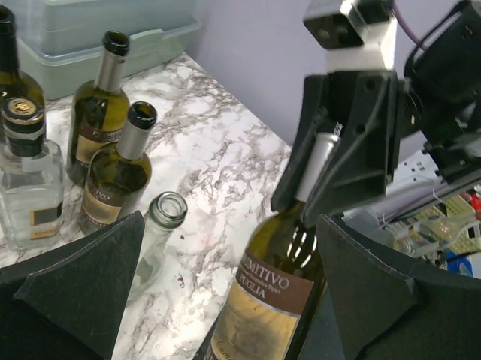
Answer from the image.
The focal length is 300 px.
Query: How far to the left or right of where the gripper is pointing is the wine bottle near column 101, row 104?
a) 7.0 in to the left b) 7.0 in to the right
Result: a
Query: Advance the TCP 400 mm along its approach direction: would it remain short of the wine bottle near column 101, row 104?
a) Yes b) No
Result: b
